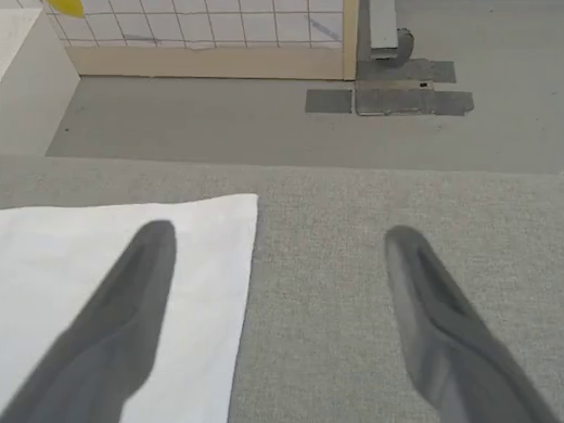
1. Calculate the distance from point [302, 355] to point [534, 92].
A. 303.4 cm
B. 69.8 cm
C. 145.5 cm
B. 69.8 cm
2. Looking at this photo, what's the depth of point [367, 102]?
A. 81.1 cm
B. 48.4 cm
A. 81.1 cm
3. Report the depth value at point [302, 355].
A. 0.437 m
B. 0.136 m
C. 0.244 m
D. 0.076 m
C. 0.244 m
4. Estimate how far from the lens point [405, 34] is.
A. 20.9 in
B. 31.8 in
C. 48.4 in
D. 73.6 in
B. 31.8 in
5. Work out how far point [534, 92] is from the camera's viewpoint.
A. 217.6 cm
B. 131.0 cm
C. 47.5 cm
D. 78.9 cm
D. 78.9 cm
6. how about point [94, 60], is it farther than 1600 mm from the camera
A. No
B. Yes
A. No
